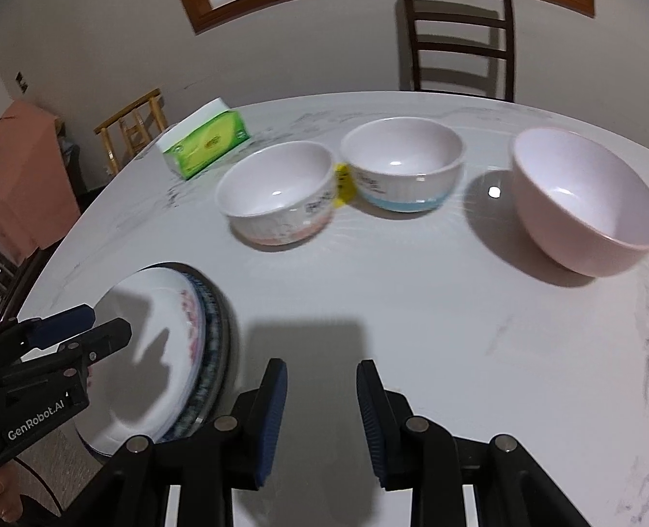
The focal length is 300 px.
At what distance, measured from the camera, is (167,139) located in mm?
405

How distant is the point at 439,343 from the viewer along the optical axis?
0.619 feet

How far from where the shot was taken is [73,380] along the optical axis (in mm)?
86

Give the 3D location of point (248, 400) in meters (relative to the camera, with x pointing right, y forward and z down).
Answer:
(-0.025, 0.087, 0.044)

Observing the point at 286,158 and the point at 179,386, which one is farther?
the point at 286,158

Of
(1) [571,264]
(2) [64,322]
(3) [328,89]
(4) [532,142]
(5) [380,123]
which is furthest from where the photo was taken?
(3) [328,89]

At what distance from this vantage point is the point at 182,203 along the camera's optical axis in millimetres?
391

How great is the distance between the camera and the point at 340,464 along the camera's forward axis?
15.4 cm

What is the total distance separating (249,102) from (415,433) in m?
1.38

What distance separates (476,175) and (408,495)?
31.2cm

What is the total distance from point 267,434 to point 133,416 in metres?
0.20

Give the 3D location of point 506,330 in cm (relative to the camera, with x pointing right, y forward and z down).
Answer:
(13.2, 18.2, 4.6)

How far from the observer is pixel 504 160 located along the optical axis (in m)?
0.30

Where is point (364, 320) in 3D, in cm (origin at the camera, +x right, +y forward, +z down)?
(2.9, 21.5, 4.2)

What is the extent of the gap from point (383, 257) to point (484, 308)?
9.4 cm

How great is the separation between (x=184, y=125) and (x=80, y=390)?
449 millimetres

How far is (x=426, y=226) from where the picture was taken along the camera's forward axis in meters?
0.26

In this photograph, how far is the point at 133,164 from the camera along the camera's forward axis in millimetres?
609

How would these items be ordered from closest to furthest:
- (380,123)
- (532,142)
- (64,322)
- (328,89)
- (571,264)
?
(64,322), (571,264), (532,142), (380,123), (328,89)

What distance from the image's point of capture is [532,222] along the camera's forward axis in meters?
0.18

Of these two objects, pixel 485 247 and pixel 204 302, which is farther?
pixel 485 247

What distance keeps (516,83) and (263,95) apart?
39.60 inches
